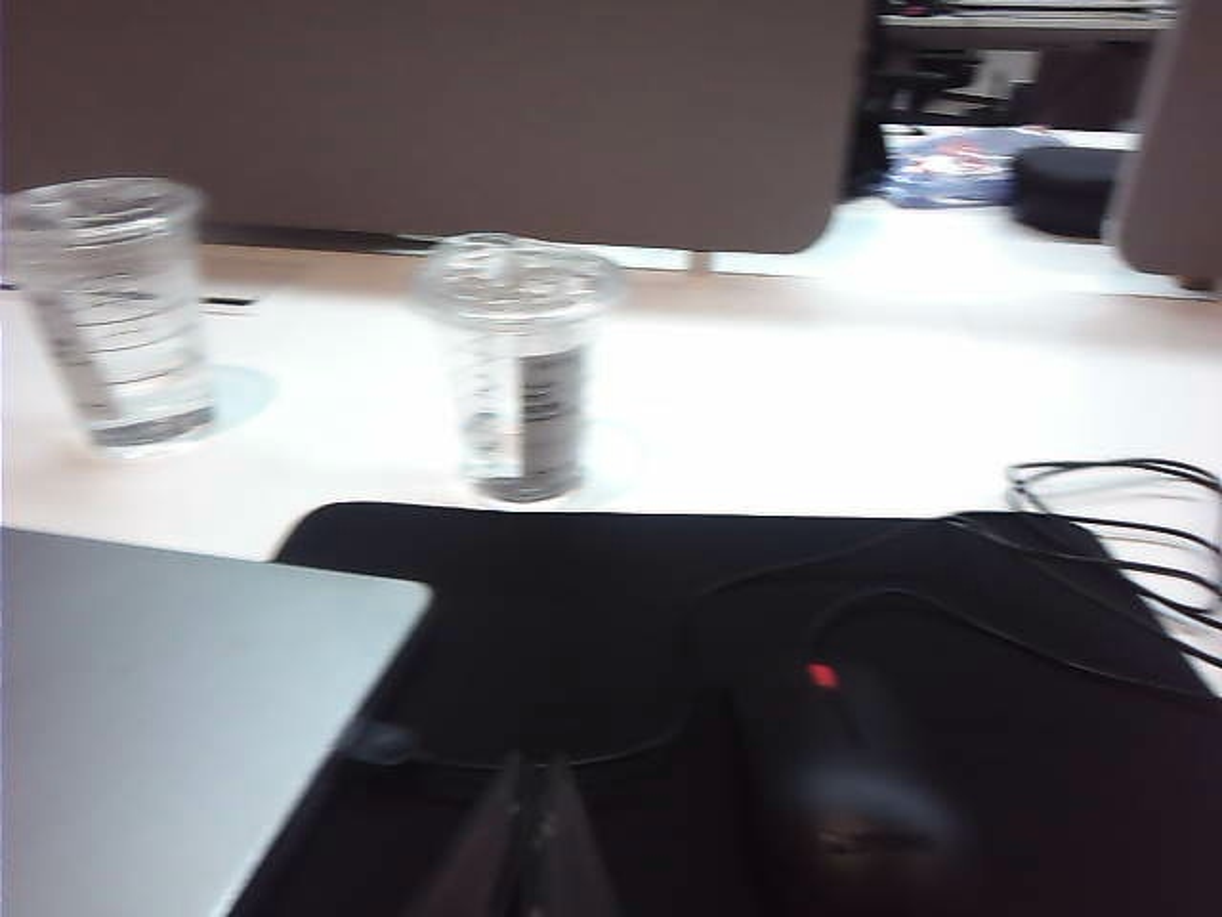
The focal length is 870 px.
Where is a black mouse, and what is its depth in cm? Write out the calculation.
Pixel: (860, 835)
Edges: (749, 803), (933, 782)
Apparent size = √((933 − 749)² + (803 − 782)²) = 185 px
Real size ≈ 5.0 cm
Depth = focal length × real size ÷ apparent size = 870 × 5.0 ÷ 185 = 23.5 cm
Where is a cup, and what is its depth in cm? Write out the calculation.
Pixel: (100, 249)
Edges: (99, 180), (117, 451)
Apparent size = √((117 − 99)² + (451 − 180)²) = 272 px
Real size ≈ 13.3 cm
Depth = focal length × real size ÷ apparent size = 870 × 13.3 ÷ 272 = 42.5 cm
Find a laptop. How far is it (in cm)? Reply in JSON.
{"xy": [184, 688], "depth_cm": 27.4}
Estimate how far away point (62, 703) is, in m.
0.269
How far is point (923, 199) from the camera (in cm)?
86.1
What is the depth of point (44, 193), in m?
0.417
